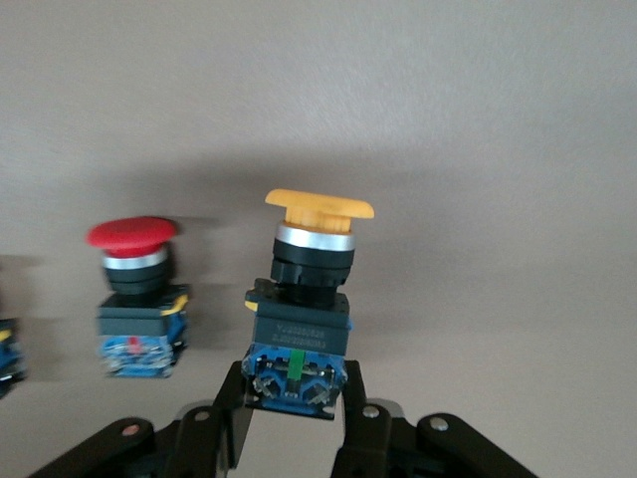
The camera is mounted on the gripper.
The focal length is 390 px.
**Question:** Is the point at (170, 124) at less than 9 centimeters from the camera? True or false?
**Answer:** false

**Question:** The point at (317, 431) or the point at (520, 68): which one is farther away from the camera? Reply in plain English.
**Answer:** Looking at the point at (317, 431) and the point at (520, 68), the one further back is the point at (317, 431).

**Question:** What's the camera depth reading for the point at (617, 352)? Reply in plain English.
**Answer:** Relative to the camera, the point at (617, 352) sits at a depth of 22.5 centimeters.

